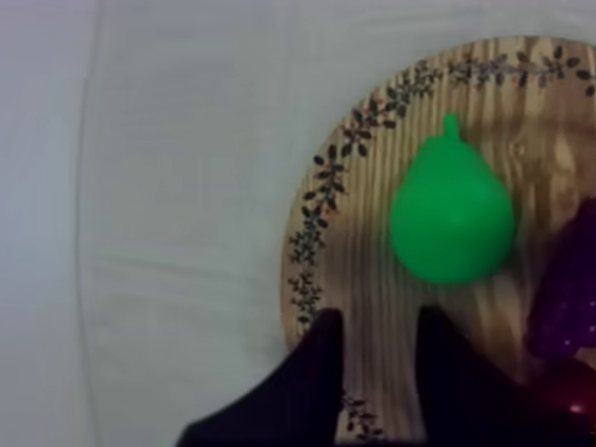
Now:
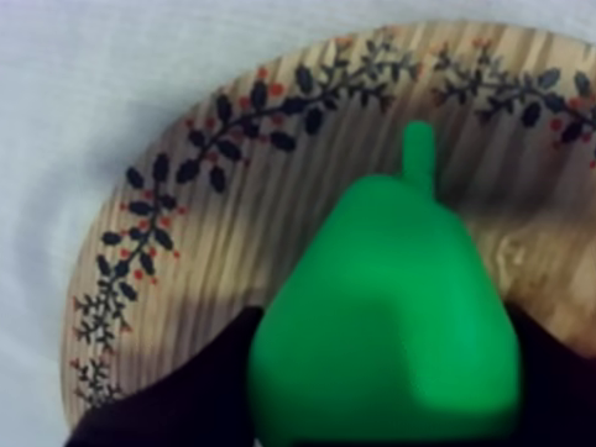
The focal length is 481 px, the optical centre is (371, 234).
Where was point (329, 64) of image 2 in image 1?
[401, 84]
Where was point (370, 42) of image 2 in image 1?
[416, 69]
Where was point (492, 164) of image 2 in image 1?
[490, 108]
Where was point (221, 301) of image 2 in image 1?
[375, 214]
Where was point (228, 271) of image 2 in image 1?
[376, 195]
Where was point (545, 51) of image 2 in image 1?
[496, 47]
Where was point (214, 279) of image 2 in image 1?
[369, 202]
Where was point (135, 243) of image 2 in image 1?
[323, 194]
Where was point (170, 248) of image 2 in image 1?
[343, 192]
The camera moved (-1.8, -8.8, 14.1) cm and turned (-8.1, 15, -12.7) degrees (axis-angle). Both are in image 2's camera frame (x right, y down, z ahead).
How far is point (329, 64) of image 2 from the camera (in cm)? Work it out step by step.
Same point in image 1: (401, 84)
Lens distortion: too large to triangulate
Depth ≈ 14.0 cm
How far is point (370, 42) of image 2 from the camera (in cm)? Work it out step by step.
Same point in image 1: (416, 69)
Lens distortion: too large to triangulate
Depth ≈ 13.8 cm
